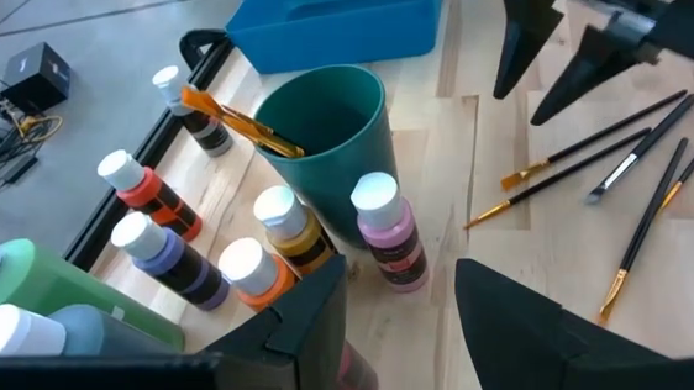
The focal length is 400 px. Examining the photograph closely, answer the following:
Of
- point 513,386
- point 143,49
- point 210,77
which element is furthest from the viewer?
point 143,49

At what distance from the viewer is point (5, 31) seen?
3.991 m

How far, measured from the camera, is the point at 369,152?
23.5 cm

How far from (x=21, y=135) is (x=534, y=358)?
333.3 cm

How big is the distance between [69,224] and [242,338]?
7.455 ft

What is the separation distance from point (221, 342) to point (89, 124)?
289.7 cm

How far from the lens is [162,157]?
1.587 feet

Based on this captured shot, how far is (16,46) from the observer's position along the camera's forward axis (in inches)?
141.08

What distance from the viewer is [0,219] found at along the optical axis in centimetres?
213.2

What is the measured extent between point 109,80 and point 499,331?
3.232 metres

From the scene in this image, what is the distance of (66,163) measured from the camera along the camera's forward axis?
2.278 m

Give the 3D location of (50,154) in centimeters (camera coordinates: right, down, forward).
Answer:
(-172.2, -23.2, 239.0)

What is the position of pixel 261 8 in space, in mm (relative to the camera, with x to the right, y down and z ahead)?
(-116, -255, 554)

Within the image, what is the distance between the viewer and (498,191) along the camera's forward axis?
12.34 inches

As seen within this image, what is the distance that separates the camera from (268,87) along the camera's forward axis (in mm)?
510

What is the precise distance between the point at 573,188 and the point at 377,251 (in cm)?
16.6

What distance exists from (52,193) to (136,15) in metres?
1.887

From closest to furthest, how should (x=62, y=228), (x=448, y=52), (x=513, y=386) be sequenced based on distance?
1. (x=513, y=386)
2. (x=448, y=52)
3. (x=62, y=228)

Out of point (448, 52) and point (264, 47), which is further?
point (264, 47)

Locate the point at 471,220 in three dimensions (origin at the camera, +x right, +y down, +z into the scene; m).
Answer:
(0.097, 0.020, 0.306)

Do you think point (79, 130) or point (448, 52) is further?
point (79, 130)

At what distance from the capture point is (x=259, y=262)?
0.714 ft

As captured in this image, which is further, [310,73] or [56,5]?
[56,5]
